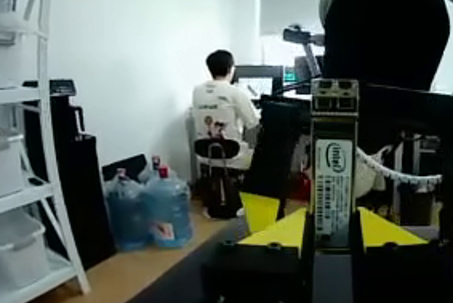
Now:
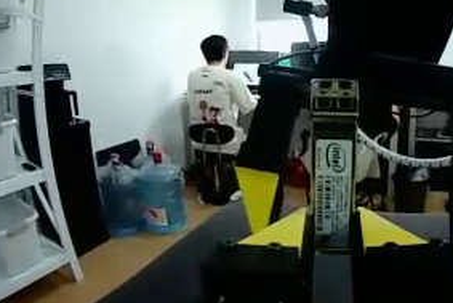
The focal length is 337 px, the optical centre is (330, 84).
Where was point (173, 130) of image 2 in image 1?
[179, 145]
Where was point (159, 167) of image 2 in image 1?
[165, 182]
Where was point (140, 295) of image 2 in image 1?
out of view
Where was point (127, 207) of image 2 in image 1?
[134, 222]
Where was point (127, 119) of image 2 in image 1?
[132, 134]
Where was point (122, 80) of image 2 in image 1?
[127, 96]
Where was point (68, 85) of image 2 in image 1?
[73, 101]
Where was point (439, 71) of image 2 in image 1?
[429, 98]
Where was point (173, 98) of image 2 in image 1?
[178, 113]
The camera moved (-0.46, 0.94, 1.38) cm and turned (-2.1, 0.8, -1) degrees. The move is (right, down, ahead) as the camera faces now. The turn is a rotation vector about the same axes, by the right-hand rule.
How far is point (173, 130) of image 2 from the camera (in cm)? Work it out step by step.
In image 1: (179, 145)
Lens distortion: too large to triangulate
Estimated depth ~ 258.1 cm
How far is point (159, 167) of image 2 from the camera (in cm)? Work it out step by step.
In image 1: (165, 182)
Lens distortion: too large to triangulate
Estimated depth ~ 174.0 cm
